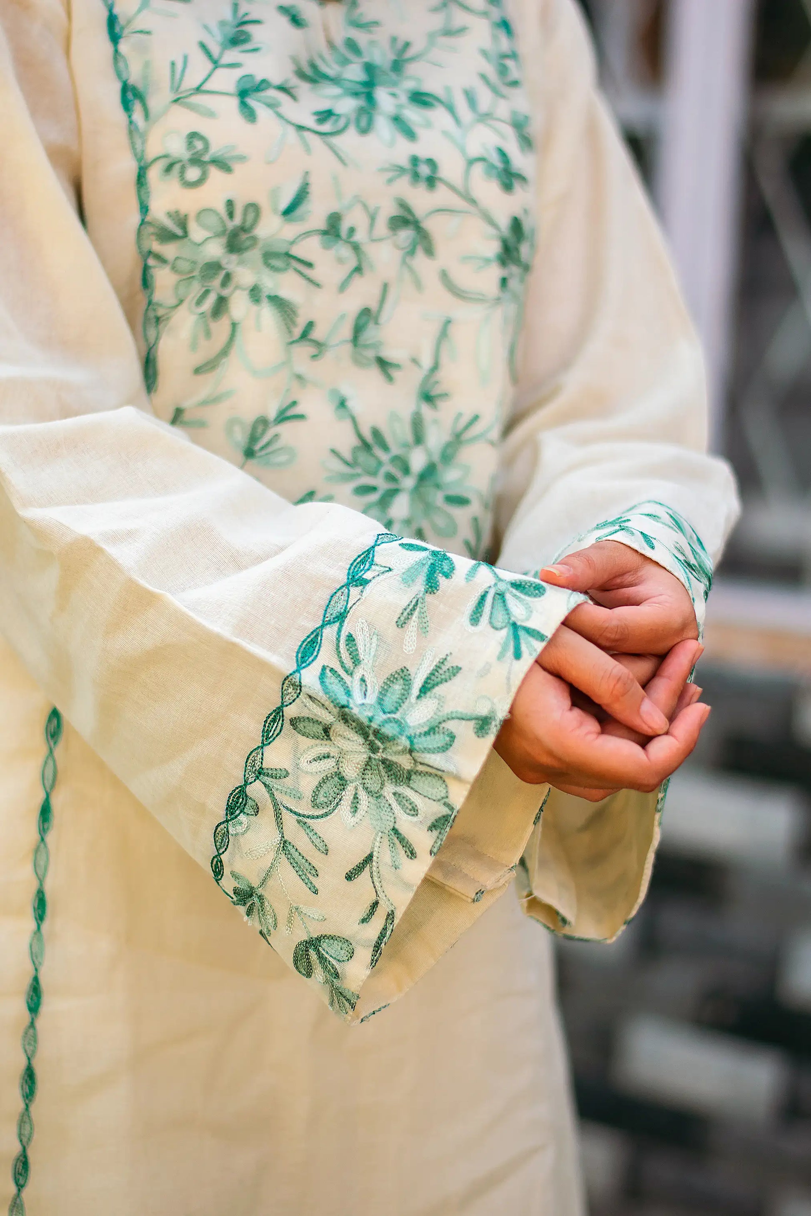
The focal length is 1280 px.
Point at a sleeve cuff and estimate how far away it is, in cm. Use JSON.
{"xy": [387, 771], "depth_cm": 62.5}
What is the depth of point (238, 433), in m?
0.812
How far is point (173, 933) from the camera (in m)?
0.778
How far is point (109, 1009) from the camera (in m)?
0.758
